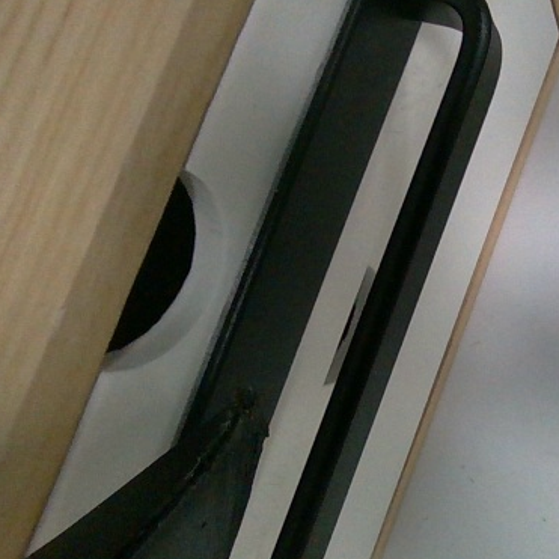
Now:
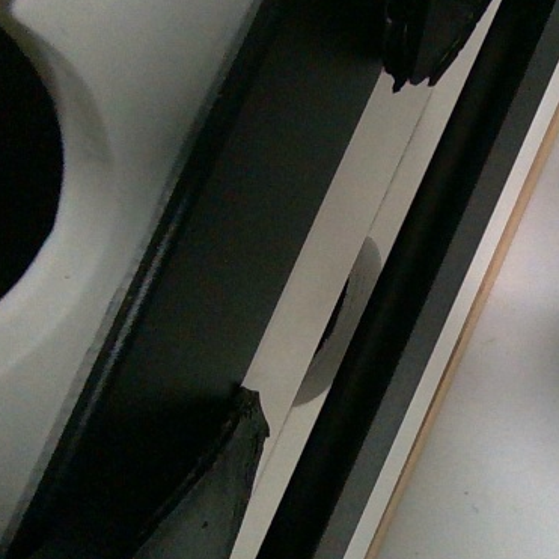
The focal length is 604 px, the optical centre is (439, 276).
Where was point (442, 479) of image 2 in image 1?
[443, 457]
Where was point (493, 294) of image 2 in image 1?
[477, 304]
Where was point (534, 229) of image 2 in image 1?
[507, 249]
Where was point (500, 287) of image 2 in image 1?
[483, 297]
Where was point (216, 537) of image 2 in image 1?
on the gripper
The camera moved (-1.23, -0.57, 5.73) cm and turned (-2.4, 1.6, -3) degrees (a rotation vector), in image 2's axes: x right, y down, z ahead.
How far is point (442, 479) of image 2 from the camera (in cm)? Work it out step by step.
In image 1: (443, 457)
Lens distortion: small
With the camera's turn undone = (443, 457) rotated by (2.4, -1.6, 3) degrees = (417, 429)
Shift in y = 429 − 479 = -50 px
Pixels from centre = 429 − 276 = 153 px
Depth = (focal length × move down − pixels from centre × move ahead) / shift = (604 × (-0.57) − 153 × 5.73) / (-50) = (-344.28 − 876.69) / (-50) = -1220.97 / (-50) = 24.4 cm
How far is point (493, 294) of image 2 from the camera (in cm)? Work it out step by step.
In image 1: (477, 304)
Lens distortion: small
With the camera's turn undone = (477, 304) rotated by (2.4, -1.6, 3) degrees = (459, 280)
Shift in x = 459 − 493 = -34 px
Pixels from centre = 459 − 439 = 20 px
Depth = (focal length × move right − pixels from centre × move ahead) / shift = (604 × (-1.23) − 20 × 5.73) / (-34) = (-742.92 − 114.6) / (-34) = -857.52 / (-34) = 25.2 cm
